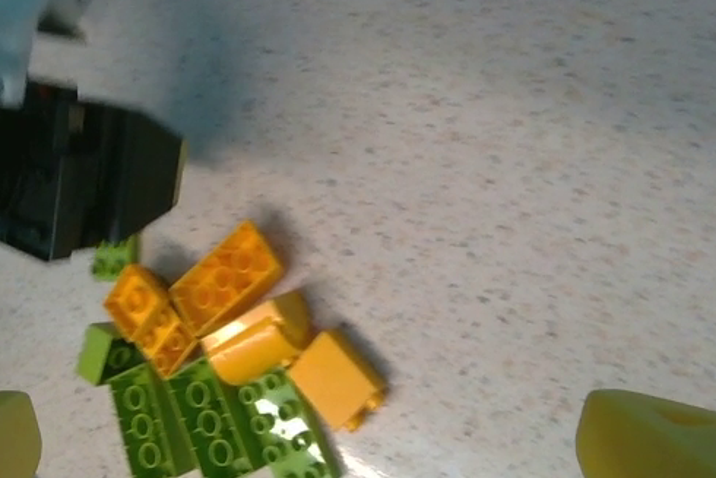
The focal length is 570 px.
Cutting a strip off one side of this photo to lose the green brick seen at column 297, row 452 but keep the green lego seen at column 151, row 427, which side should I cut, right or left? right
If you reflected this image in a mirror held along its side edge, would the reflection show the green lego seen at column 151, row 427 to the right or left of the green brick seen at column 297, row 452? right
